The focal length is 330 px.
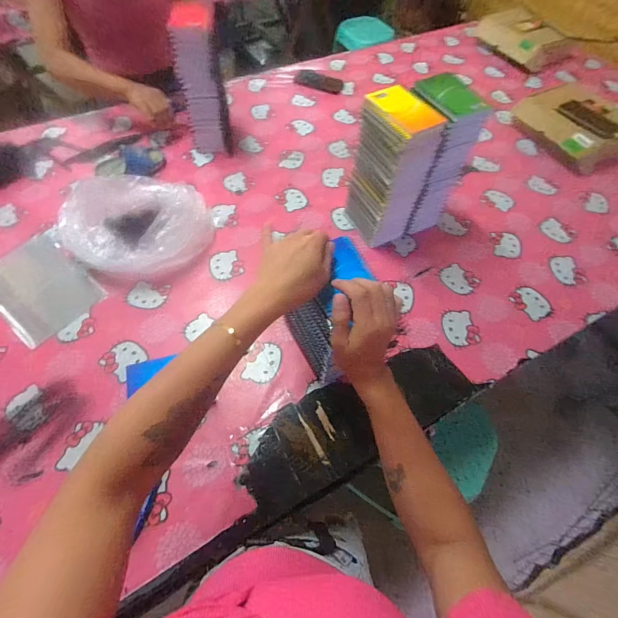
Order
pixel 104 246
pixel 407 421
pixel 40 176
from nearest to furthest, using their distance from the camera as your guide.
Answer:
pixel 407 421 → pixel 104 246 → pixel 40 176

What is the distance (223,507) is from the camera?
0.528 m

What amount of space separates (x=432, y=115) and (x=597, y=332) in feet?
4.852

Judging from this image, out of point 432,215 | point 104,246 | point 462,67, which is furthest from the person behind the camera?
point 462,67

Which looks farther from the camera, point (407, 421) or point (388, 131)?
point (388, 131)

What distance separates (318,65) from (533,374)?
5.685ft

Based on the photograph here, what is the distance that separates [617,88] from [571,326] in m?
1.250

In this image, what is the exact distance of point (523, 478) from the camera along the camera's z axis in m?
1.573

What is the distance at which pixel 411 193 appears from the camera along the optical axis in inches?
27.48

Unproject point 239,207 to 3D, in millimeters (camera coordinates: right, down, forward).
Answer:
(-180, -263, 861)

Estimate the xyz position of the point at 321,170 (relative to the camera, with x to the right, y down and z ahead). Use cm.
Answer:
(3.6, -39.2, 94.1)

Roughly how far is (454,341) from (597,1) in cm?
172.7

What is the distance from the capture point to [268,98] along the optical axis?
113.2cm

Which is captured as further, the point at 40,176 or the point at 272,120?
the point at 272,120

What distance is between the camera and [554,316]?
0.734 metres

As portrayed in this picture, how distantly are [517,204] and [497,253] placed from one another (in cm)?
22.9

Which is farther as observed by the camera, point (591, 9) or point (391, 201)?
point (591, 9)

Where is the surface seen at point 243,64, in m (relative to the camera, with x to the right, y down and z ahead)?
(-0.423, -1.581, 2.158)

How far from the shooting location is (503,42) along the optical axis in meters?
1.297

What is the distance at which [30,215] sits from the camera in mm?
850

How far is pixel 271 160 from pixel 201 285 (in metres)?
0.467

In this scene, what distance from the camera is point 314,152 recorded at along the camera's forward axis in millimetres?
983

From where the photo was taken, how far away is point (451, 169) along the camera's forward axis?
690mm
